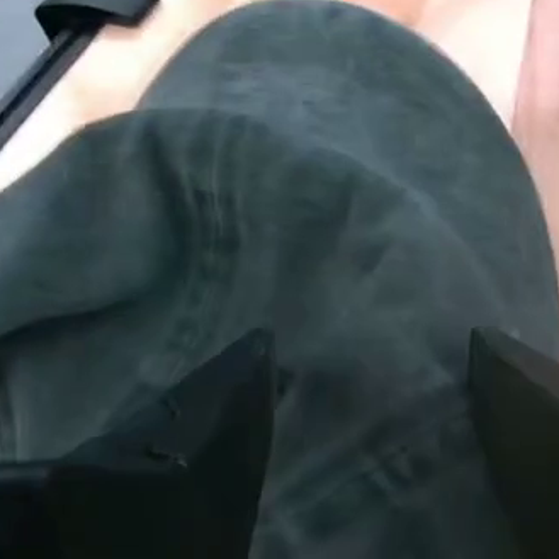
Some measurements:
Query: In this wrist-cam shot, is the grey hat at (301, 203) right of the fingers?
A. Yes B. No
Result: B
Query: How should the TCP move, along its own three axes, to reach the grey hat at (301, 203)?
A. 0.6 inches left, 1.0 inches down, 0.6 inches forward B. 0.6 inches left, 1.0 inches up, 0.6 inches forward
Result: B
